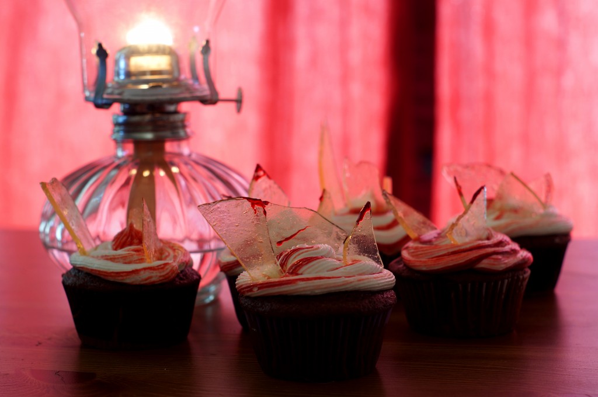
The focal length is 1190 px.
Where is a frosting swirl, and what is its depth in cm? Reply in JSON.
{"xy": [317, 274], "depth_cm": 52.1}
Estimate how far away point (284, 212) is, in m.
0.546
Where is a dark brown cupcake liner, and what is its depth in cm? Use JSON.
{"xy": [319, 334], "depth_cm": 51.8}
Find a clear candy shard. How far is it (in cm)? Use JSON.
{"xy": [329, 170], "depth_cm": 67.3}
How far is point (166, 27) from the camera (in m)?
0.696
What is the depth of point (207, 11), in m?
0.720
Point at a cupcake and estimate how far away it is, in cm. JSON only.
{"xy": [306, 289], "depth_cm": 51.6}
